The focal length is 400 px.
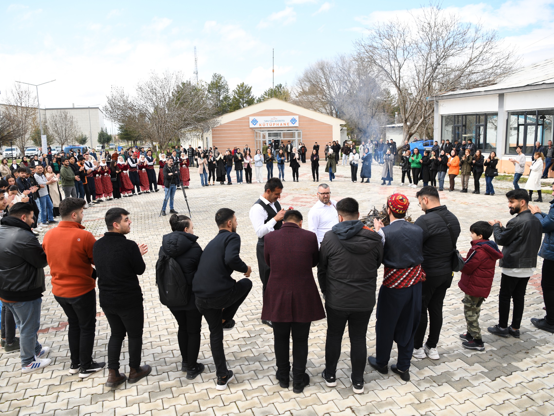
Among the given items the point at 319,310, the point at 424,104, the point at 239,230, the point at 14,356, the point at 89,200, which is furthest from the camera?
the point at 424,104

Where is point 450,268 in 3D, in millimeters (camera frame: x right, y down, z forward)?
(1773, 614, 4150)

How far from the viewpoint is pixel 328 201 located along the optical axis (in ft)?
17.7

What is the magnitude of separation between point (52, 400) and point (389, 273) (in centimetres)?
340

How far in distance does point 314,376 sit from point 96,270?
241cm

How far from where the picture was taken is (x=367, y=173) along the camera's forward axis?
19313 mm

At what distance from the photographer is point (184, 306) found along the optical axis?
378cm

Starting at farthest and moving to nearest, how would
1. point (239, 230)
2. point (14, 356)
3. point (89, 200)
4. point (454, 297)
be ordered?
point (89, 200), point (239, 230), point (454, 297), point (14, 356)

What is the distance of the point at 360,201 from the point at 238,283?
1097 cm

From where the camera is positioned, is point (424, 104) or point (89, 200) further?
point (424, 104)

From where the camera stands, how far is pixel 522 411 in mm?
3561

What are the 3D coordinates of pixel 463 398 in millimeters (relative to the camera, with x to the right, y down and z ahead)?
(1707, 1746, 3726)

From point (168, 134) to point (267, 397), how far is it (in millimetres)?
33789

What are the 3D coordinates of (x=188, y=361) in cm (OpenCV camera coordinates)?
(-90, 155, 403)

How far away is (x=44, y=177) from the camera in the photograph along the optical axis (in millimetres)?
11293

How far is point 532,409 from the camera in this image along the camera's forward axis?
3586 mm

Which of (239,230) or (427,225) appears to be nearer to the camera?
(427,225)

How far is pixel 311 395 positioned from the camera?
12.4 ft

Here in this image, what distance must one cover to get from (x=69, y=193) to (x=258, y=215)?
982 cm

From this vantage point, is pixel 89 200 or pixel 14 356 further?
pixel 89 200

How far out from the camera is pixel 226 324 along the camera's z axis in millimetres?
5030

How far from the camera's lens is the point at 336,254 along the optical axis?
3.54 m

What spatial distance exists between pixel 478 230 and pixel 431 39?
87.3ft
